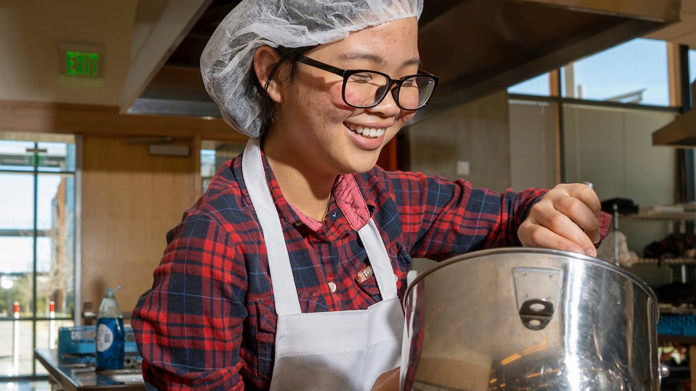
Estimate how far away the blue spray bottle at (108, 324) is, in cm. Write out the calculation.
Edges: (109, 288), (109, 370)
Physical size: about 23.5 cm
Size in the image = 370 - 288 = 82 px
Focal length: about 900 px
Distance from the camera = focal length * physical size / size in the image = 900 * 23.5 / 82 = 257.9 cm
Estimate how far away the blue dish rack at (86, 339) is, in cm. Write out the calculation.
Edges: (57, 341), (134, 339)
Physical size: about 25.0 cm
Size in the image = sqrt((134 - 57)^2 + (341 - 339)^2) = 77 px
Distance from the camera = focal length * physical size / size in the image = 900 * 25.0 / 77 = 292.2 cm
